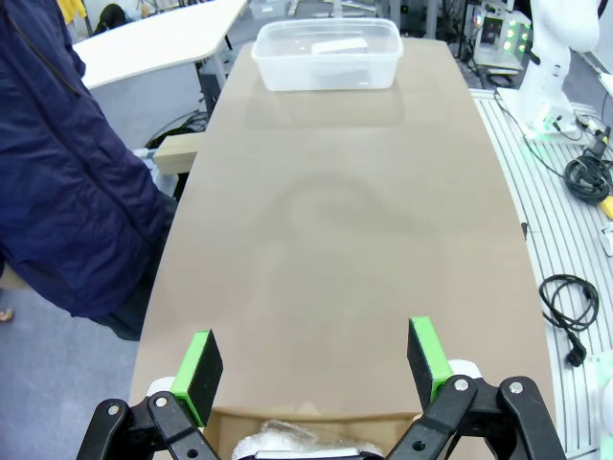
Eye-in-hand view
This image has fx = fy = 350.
Which is farther away in this picture, point [346, 142] or point [510, 81]? Answer: Point [510, 81].
Does point [124, 343] fall at a range of less than 2.9 m from the camera? Write 1 for yes and 0 for no. Answer: 1
distance camera point [507, 51] Answer: 2.30 m.
Quick one: depth of point [385, 199]? Answer: 0.56 m.
Depth order question: does point [473, 44] come after point [80, 404] going away from the camera? Write 1 for yes and 0 for no. Answer: 1
what's the real distance point [510, 81] to point [80, 404] Answer: 3.49 m.
